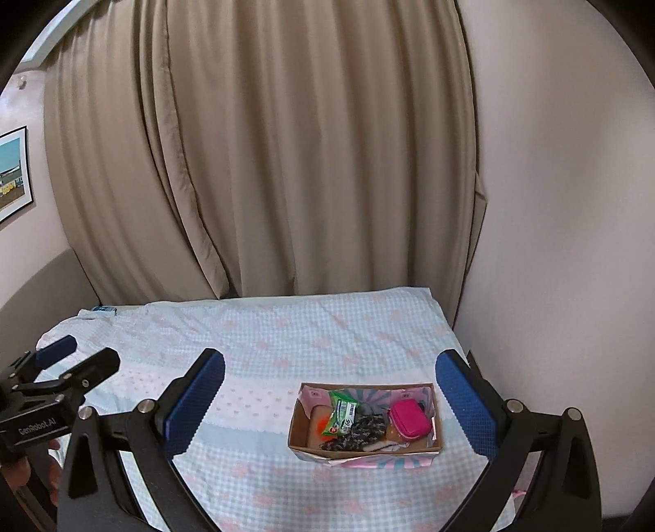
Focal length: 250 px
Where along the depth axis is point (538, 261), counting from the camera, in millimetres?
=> Estimated at 474 millimetres.
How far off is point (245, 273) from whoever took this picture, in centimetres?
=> About 99.9 centimetres from the camera.
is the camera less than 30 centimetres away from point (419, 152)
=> No
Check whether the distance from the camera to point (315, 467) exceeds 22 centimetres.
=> Yes
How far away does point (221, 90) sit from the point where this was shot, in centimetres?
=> Maybe 66.3 centimetres.
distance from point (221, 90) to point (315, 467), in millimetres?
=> 1193 millimetres or so.
